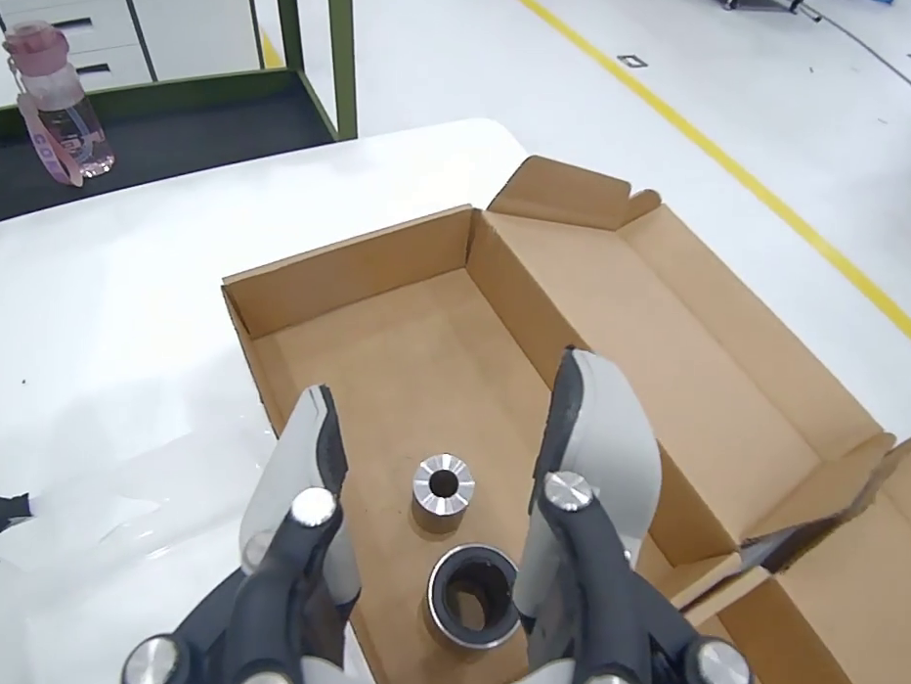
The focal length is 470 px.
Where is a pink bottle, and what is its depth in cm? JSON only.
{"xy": [38, 50], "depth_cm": 58.4}
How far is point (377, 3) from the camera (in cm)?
209.6
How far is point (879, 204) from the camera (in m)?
1.646
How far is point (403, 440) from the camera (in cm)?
34.9
